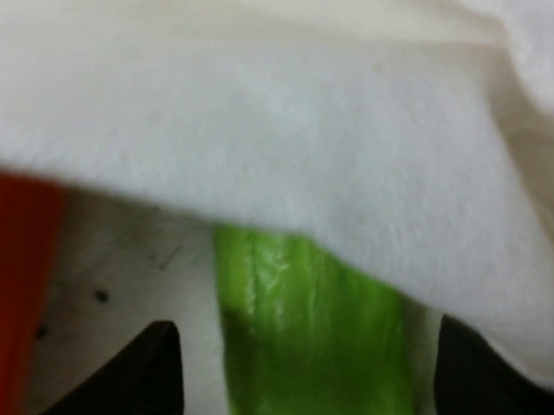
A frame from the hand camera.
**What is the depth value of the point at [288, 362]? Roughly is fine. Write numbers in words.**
Thirteen centimetres

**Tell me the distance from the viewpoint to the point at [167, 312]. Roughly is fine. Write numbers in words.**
Fifteen centimetres

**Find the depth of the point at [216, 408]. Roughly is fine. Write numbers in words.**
Fifteen centimetres

